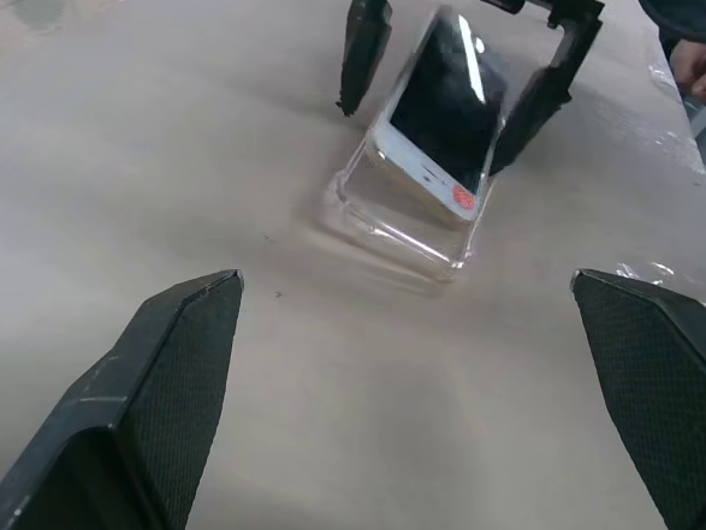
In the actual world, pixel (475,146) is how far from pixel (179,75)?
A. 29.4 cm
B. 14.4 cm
B.
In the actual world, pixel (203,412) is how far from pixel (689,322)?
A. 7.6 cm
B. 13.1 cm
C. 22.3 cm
A.
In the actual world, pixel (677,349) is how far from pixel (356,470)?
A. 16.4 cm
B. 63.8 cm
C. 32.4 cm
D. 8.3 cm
D.
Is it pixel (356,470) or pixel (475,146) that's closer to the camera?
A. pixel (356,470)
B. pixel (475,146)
A.
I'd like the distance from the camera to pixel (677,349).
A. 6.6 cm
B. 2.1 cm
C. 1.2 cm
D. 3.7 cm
A.
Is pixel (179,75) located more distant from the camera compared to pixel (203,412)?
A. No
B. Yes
B.
